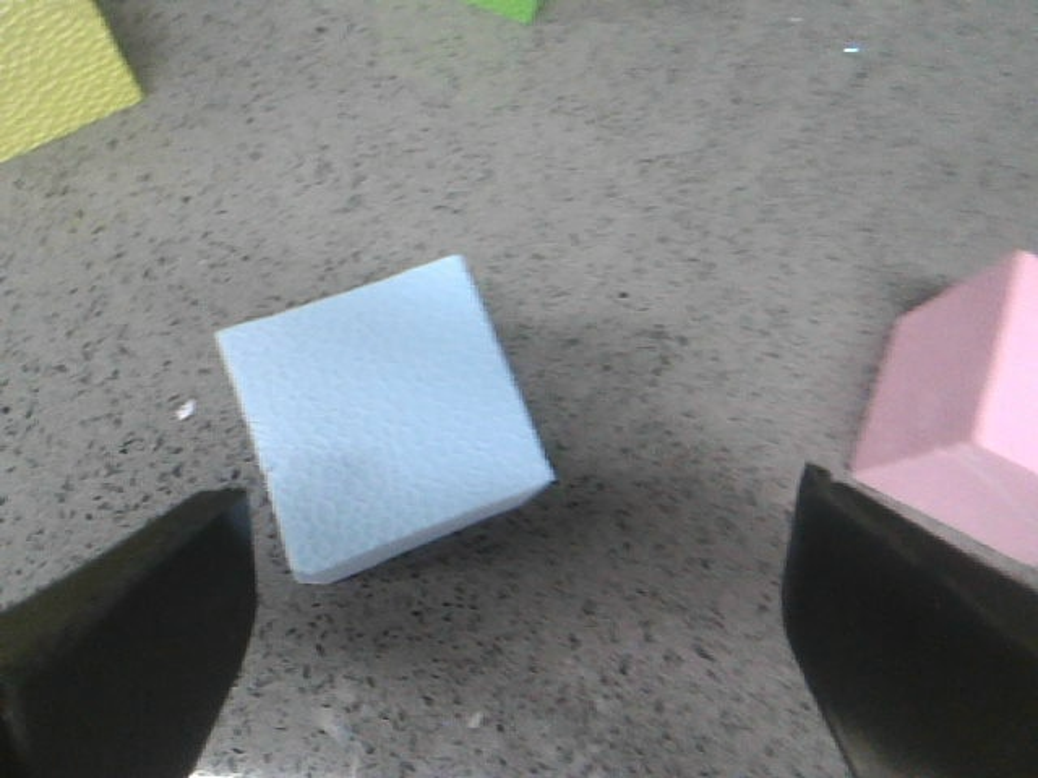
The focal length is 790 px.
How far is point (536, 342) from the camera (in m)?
0.25
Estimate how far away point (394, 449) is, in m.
0.18
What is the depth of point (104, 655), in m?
0.07
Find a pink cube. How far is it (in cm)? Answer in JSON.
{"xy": [965, 422], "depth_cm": 20.4}
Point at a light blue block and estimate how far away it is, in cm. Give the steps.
Pixel: (381, 414)
Endpoints: (258, 462), (515, 379)
Span in the image = √((515 − 258)² + (462 − 379)²) = 270 px
Real span ≈ 6.0 cm
Depth = focal length × real span / span in the image = 790 × 6.0 / 270 = 17.6 cm
